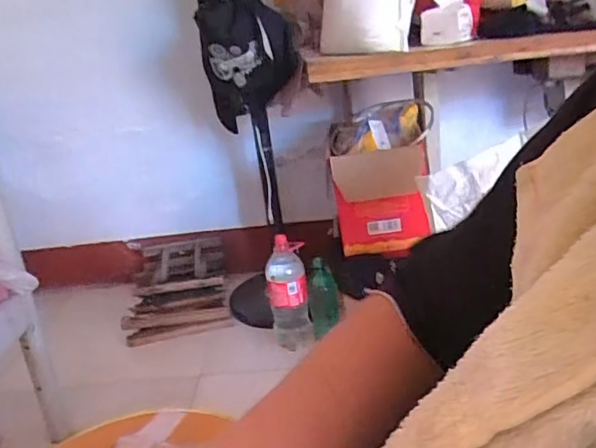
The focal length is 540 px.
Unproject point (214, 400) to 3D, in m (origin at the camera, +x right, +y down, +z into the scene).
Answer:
(-0.226, 0.473, 1.458)

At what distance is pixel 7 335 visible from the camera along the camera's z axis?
1.06 meters

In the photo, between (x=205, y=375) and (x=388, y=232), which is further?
(x=205, y=375)

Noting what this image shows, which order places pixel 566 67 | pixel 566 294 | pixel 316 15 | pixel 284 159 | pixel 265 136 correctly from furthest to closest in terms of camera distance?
pixel 284 159 > pixel 265 136 > pixel 316 15 > pixel 566 67 > pixel 566 294

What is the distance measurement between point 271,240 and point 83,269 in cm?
68.9

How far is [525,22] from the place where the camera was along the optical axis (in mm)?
1249

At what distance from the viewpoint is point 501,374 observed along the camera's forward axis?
0.20 m

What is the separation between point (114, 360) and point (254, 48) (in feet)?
3.11

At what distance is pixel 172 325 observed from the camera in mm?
1649

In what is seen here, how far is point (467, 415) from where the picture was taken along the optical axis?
208 mm

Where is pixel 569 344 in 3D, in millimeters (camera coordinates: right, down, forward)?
(94, 42, 188)

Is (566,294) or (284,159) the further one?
(284,159)

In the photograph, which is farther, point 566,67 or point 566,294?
point 566,67

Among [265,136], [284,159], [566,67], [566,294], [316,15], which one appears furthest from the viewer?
[284,159]

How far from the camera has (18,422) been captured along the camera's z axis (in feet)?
4.47

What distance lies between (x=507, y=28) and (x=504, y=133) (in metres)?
0.60

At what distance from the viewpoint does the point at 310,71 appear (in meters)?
1.17

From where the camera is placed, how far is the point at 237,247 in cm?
204.6

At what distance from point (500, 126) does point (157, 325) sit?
1239 mm

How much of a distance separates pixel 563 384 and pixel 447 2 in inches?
49.65

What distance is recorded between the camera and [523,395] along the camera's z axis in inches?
7.48

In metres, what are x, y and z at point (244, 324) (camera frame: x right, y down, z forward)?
(-0.167, 0.310, 1.679)

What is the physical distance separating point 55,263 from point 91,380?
63.4cm
